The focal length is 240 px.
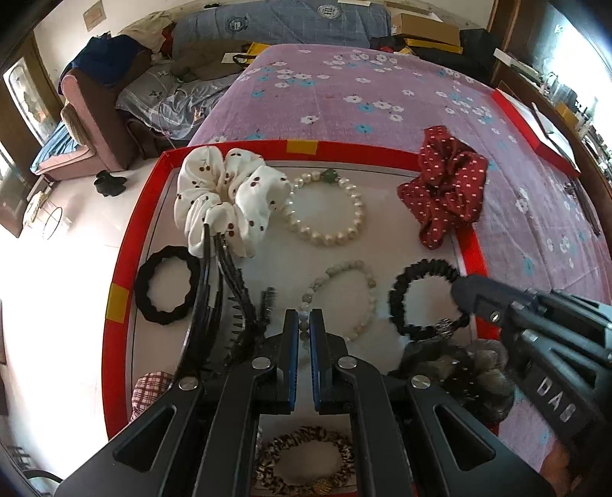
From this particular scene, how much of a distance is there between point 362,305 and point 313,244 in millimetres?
54

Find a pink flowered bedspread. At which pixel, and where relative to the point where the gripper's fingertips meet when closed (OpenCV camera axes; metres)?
(382, 88), offset (0.128, -0.308, 0.167)

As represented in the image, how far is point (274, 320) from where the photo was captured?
14.1 cm

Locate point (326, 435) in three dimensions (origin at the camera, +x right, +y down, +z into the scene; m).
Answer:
(0.013, 0.106, 0.108)

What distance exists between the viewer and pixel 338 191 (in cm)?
18.6

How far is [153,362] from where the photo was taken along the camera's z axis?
123 millimetres

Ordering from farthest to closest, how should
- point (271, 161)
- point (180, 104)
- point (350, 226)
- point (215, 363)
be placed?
point (180, 104) > point (271, 161) > point (350, 226) > point (215, 363)

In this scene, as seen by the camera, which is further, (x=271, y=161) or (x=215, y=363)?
(x=271, y=161)

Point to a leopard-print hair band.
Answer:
(306, 459)

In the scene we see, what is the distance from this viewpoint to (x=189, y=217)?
14.1 centimetres

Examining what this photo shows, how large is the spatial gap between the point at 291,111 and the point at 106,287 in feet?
4.30

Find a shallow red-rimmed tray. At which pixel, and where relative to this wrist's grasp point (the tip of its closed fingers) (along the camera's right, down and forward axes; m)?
(126,252), offset (-0.130, -0.037, 0.006)

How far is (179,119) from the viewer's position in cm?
96.7

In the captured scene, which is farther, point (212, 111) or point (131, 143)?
point (131, 143)

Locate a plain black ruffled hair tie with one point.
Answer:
(166, 285)

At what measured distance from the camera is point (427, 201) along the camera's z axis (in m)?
0.16

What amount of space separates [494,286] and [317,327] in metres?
0.10

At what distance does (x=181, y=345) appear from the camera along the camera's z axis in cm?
13.1

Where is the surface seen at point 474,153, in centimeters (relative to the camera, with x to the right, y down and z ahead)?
(11.7, -7.0, 11.9)

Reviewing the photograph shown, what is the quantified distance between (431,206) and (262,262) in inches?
5.20

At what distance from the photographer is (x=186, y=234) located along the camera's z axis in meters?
0.14
